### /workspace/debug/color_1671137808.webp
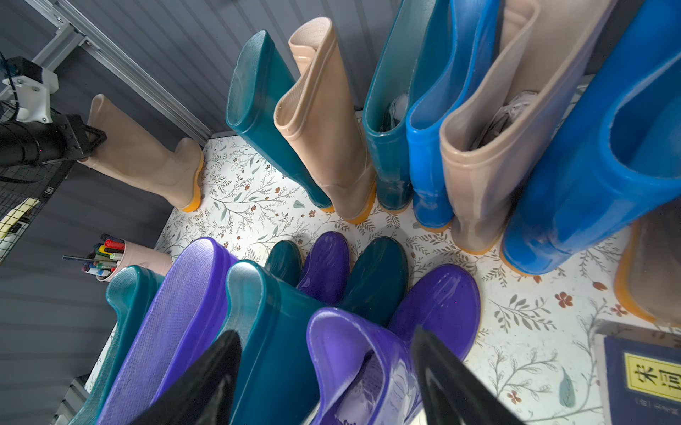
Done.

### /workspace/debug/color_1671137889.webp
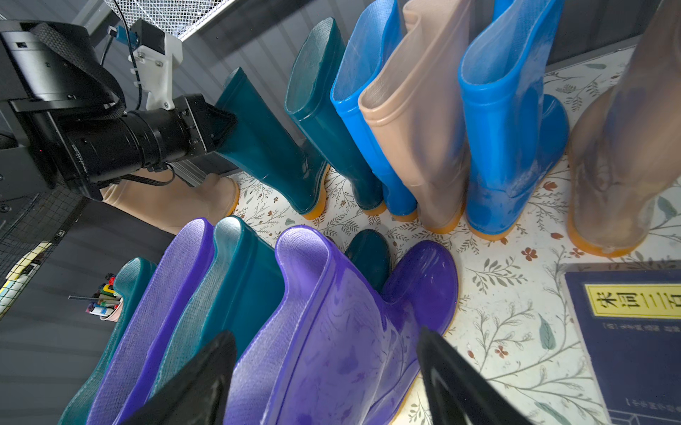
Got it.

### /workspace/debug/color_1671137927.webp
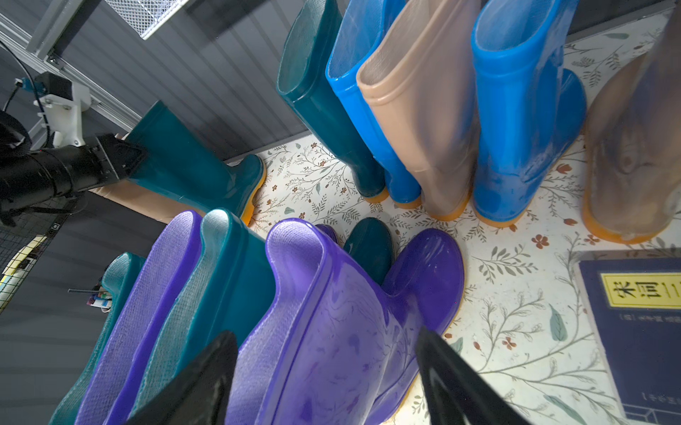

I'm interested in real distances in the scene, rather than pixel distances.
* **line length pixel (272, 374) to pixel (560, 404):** 12 in.
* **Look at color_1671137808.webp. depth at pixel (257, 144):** 11 in.
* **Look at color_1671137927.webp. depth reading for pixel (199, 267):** 7 in.
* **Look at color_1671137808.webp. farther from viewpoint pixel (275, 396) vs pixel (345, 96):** Pixel (345, 96).
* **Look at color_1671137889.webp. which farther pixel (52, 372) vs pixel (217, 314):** Pixel (52, 372).
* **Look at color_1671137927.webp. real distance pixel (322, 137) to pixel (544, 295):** 12 in.
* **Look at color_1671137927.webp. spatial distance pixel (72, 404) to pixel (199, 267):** 6 in.
